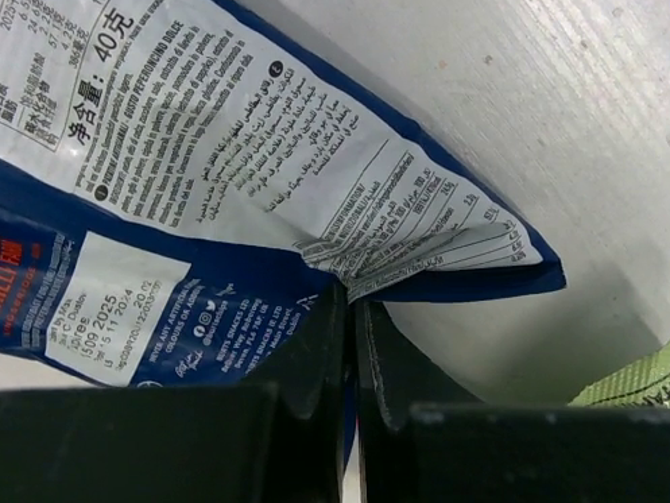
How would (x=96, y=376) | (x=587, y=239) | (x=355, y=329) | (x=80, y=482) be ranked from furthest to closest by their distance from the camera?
(x=96, y=376) > (x=587, y=239) > (x=355, y=329) > (x=80, y=482)

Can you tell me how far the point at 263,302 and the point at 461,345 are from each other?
2.32 inches

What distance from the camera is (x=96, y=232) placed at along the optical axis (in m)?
0.142

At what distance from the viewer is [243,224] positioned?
13.9 centimetres

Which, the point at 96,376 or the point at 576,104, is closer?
the point at 576,104

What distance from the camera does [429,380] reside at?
8.3 cm

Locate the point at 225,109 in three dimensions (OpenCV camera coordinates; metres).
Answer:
(-0.026, -0.033, 0.124)

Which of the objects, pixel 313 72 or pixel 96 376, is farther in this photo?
pixel 96 376

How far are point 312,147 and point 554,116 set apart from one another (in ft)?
0.188

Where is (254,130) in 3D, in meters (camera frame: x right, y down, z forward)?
(-0.019, -0.029, 0.126)

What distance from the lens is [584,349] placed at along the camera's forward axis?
0.150 metres

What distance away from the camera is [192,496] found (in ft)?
0.100

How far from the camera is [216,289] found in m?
0.147

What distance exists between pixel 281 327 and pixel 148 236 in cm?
4.3

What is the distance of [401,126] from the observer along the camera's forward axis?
0.406 ft

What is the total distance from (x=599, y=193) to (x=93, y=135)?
0.124 meters

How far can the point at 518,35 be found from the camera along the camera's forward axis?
113mm

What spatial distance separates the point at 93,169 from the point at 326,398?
93 mm

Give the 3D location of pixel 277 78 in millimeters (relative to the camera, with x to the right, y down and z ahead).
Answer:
(-13, -40, 121)

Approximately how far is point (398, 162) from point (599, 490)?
4.02 inches

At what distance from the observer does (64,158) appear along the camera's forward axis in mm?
133

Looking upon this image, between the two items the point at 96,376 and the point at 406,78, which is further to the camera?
the point at 96,376

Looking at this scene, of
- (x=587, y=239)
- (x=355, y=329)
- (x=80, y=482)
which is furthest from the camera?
(x=587, y=239)
